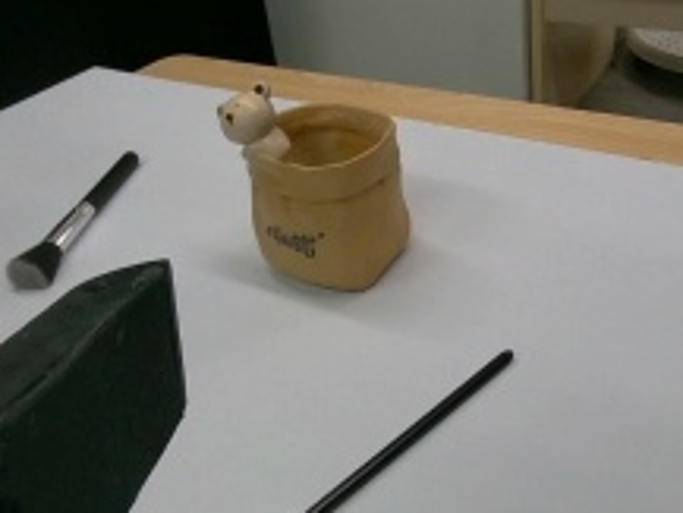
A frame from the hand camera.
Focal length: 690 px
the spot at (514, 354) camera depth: 12.1 in
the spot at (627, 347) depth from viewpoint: 11.7 in
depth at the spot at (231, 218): 17.5 in
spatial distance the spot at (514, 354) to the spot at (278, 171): 5.5 in
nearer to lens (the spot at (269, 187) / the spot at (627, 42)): The spot at (269, 187)
